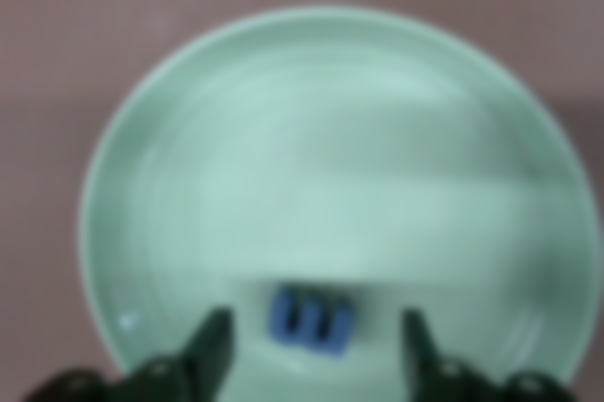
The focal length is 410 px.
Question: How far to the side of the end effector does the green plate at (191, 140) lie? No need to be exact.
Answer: 0.05 m to the left

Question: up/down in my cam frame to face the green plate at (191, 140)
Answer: Up

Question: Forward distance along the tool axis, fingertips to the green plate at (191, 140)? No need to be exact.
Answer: Around 0.01 m

